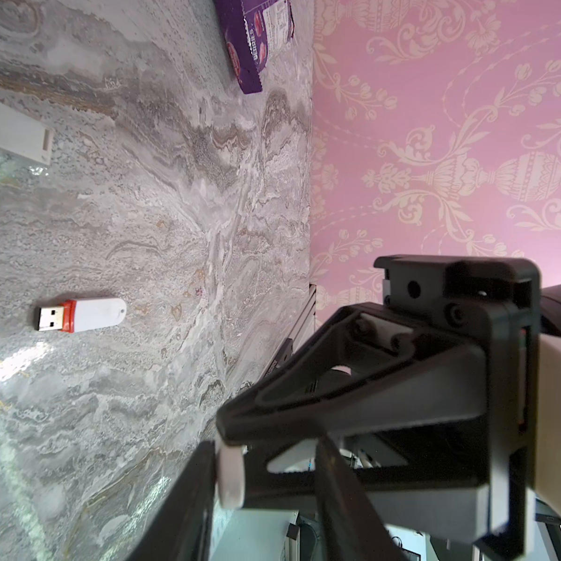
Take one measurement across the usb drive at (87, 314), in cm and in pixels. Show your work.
True size ≈ 5.1 cm
Endpoints: (39, 319), (125, 311)
Size in pixels = √((125 - 39)² + (319 - 311)²) = 86 px
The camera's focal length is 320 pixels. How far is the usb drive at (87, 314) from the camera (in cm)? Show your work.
Depth = focal length × true size / size in pixels = 320 × 5.1 / 86 = 19.0 cm
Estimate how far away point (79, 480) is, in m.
0.203
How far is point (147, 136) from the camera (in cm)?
22.7
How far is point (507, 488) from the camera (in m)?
0.108
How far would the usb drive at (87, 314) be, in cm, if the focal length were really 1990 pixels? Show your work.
Depth = focal length × true size / size in pixels = 1990 × 5.1 / 86 = 118.0 cm
